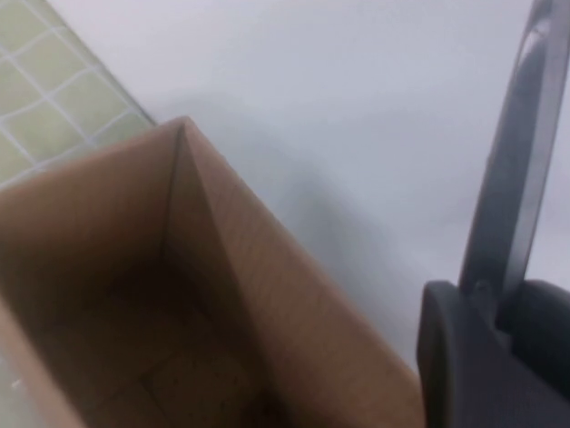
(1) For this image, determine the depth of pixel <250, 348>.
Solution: 12.8 inches
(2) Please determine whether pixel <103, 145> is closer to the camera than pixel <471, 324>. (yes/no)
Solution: no
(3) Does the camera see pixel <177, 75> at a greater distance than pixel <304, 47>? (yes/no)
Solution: yes
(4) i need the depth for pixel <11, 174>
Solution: 14.4 inches
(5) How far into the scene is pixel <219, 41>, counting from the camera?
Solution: 13.5 inches
